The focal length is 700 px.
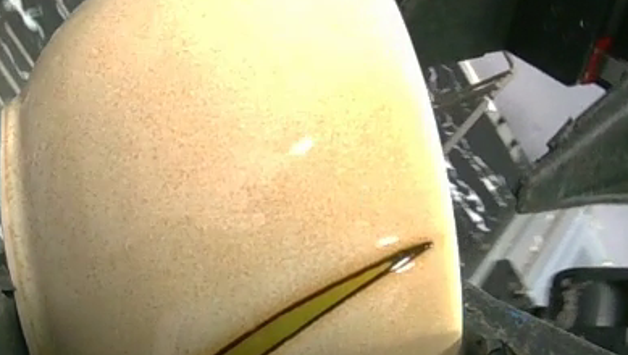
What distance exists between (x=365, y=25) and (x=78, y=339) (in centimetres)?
6.3

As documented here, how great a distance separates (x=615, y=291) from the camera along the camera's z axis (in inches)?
20.82

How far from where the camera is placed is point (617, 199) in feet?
0.698

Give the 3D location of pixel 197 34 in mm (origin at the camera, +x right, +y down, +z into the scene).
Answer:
(-17, -21, 100)

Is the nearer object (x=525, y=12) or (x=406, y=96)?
(x=406, y=96)

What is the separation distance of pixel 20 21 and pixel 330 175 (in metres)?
0.381

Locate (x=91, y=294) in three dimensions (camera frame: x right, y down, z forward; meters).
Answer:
(-0.033, 0.017, 0.099)

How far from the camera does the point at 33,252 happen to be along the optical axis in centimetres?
10.3

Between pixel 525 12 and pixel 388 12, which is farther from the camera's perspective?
pixel 525 12

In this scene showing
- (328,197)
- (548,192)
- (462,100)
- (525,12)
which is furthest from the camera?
(462,100)

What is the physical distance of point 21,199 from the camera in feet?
0.343

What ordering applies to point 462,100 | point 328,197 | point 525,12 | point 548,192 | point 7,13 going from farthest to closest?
point 462,100 → point 7,13 → point 525,12 → point 548,192 → point 328,197

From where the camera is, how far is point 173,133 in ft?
0.316

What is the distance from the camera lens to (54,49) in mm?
110

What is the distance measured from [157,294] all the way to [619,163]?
6.22 inches

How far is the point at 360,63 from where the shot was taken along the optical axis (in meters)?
0.096

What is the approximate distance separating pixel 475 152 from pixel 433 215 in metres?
0.648

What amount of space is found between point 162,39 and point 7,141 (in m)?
0.032

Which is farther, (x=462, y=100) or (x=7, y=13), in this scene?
(x=462, y=100)

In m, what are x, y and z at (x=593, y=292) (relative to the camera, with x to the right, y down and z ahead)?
(0.202, 0.084, 0.536)

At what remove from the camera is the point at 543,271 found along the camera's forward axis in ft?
2.454

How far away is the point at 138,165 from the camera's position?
0.096 meters
